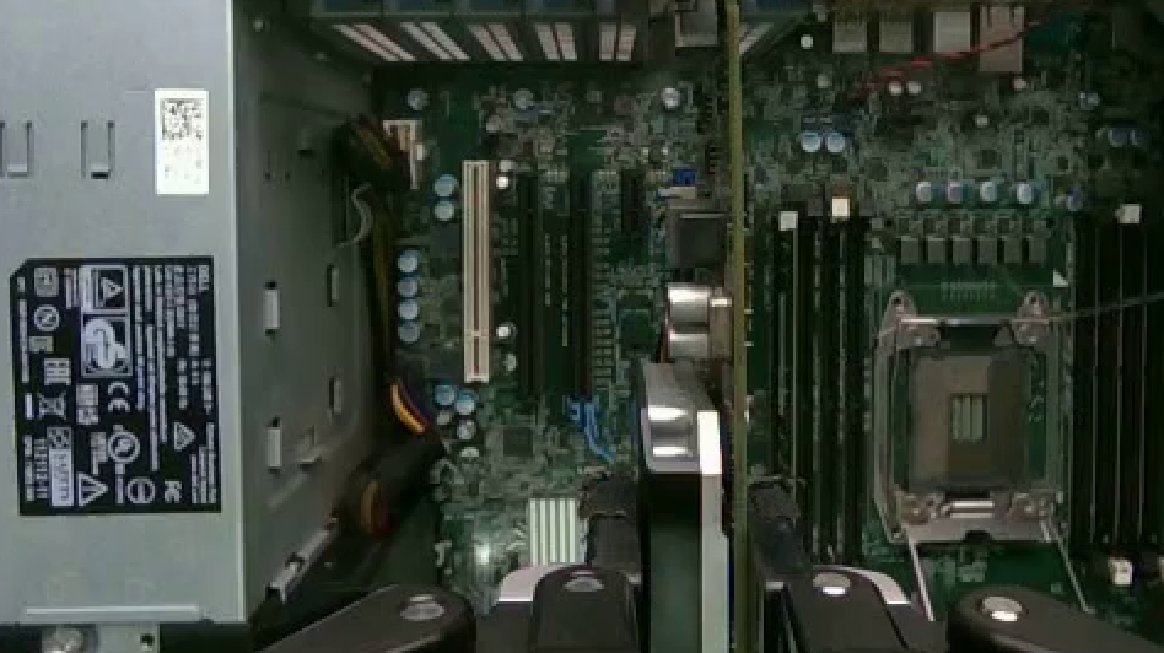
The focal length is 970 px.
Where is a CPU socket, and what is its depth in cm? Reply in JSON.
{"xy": [966, 428], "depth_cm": 38.9}
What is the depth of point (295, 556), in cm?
27.8
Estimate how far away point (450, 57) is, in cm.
35.8
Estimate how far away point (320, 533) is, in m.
0.299
